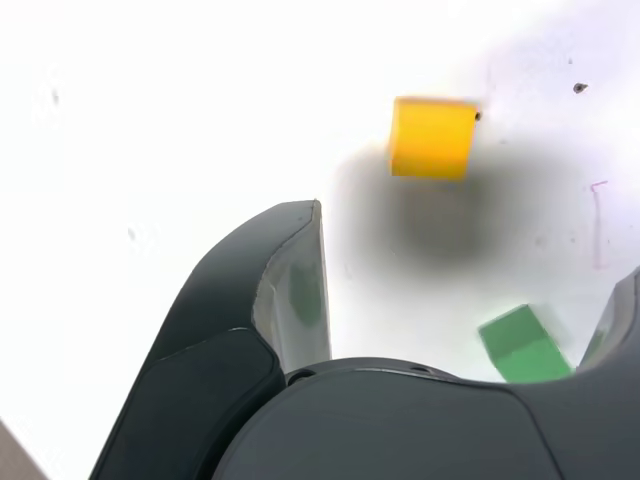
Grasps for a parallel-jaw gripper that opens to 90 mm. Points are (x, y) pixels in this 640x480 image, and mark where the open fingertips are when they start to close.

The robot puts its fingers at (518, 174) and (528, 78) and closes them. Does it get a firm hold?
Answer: No

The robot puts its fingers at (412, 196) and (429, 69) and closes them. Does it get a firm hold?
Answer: Yes

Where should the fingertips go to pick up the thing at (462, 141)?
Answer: [[371, 134], [478, 139]]

